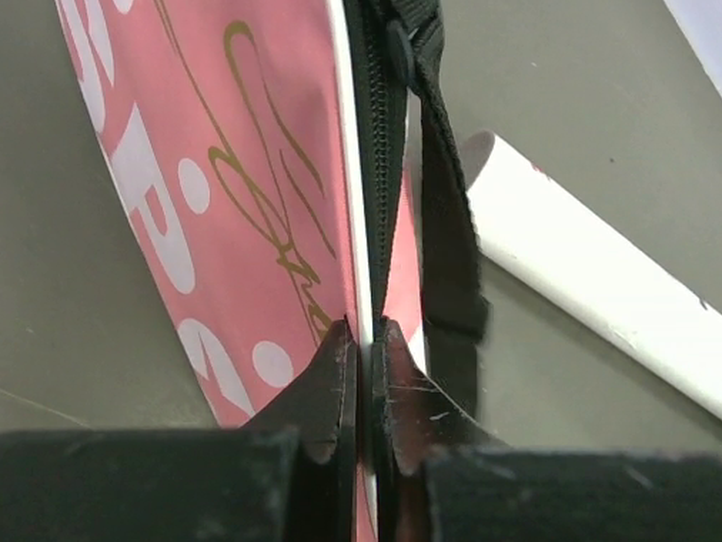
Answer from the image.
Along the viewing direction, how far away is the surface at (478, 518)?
Around 3.1 centimeters.
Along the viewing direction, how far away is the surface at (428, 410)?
Around 8.8 centimeters.
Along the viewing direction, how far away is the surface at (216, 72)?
Around 16.0 centimeters.
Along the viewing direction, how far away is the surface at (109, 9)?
Around 20.5 centimeters.
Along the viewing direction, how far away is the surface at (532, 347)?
Around 40.5 centimeters.
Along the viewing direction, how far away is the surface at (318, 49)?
Around 11.8 centimeters.
